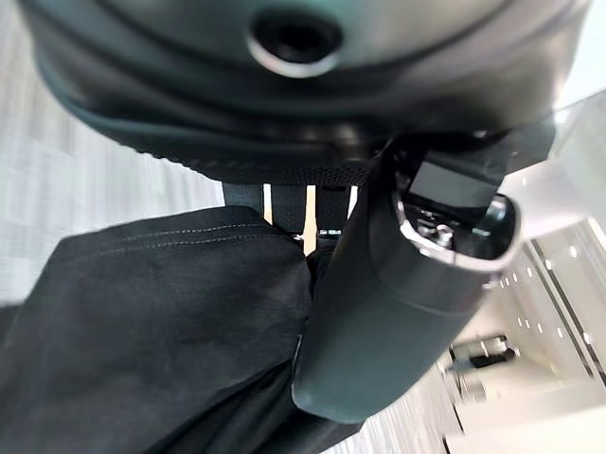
Let me know the depth of the surface at column 90, row 363. Round it. Write numbers in words.
Answer: nine centimetres
In this picture, how far from the camera is the surface at column 399, row 353? Round it. Write numbers in words.
Answer: seven centimetres
Hey, which is nearer the camera, the surface at column 490, row 281 or the surface at column 63, row 410?
Answer: the surface at column 490, row 281
Give me the range from the camera to the surface at column 185, row 363. Round it. Write numbers in words.
Answer: ten centimetres
Checking: how far is the surface at column 463, row 315 from my camera right now? Round it. Write numbers in words.
Answer: seven centimetres
Please report the distance between the lens and the surface at column 354, row 147. Round it. Write numbers in words.
Answer: six centimetres
